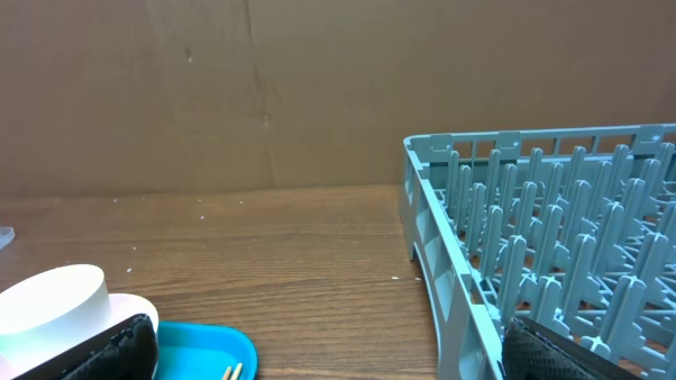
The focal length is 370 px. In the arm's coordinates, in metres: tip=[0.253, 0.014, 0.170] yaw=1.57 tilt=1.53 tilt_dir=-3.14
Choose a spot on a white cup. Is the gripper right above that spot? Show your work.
White cup: at (51, 313)
Going straight down, the gripper lands: below the picture
Gap right in the picture ~ -0.204 m
Gap up in the picture ~ 0.123 m
Picture right, in the arm's axes = (cos(yaw), sin(yaw)) = (cos(1.57), sin(1.57)) = (0.001, 1.000)
Picture up, in the arm's axes = (-sin(yaw), cos(yaw)) = (-1.000, 0.001)
Move = gap right * picture right + gap up * picture up = -0.204 * (0.001, 1.000) + 0.123 * (-1.000, 0.001) = (-0.123, -0.204) m
Goal = tip + move = (0.253, 0.014) + (-0.123, -0.204) = (0.130, -0.190) m
Distance to move = sqrt((-0.123)**2 + (-0.204)**2) = 0.238 m
Lined up (within 0.02 m)? 0.238 >= 0.02, so no
